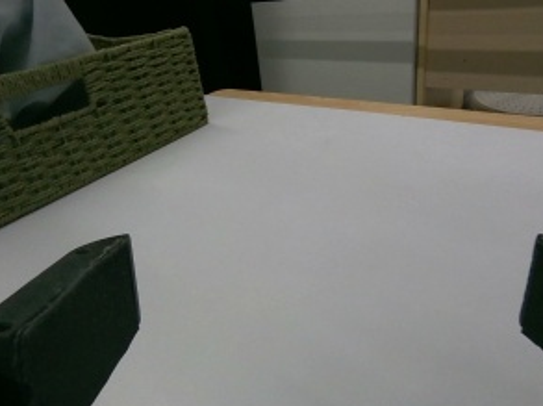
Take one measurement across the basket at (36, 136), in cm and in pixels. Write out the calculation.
Actual span: about 11.6 cm
Opposite edges: (7, 74), (64, 195)
Span in the image = sqrt((64 - 7)^2 + (195 - 74)^2) = 134 px
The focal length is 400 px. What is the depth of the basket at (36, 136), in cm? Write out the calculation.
Depth = focal length * actual span / span in the image = 400 * 11.6 / 134 = 34.6 cm
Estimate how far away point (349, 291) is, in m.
0.243
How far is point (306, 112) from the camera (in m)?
0.525
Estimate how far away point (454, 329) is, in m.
0.210
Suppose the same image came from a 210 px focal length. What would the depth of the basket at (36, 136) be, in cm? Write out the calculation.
Depth = focal length * actual span / span in the image = 210 * 11.6 / 134 = 18.2 cm
